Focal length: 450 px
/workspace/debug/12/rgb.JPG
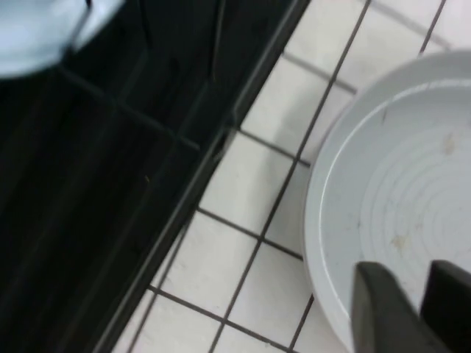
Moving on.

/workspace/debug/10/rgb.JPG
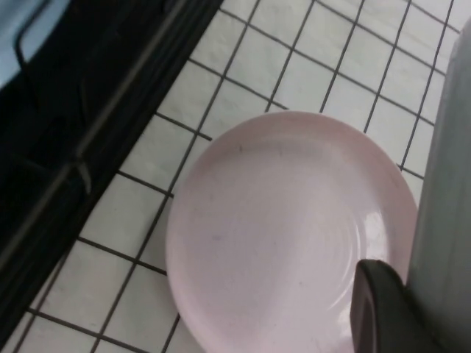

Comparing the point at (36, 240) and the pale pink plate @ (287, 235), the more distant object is the pale pink plate @ (287, 235).
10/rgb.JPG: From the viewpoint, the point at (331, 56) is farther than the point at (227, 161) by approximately 56 mm.
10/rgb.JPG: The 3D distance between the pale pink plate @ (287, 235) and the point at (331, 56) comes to 151 mm.
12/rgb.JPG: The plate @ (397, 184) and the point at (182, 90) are 127 mm apart.
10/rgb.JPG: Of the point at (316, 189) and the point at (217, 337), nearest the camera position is the point at (217, 337).
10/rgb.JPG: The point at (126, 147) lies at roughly 291 mm from the camera.
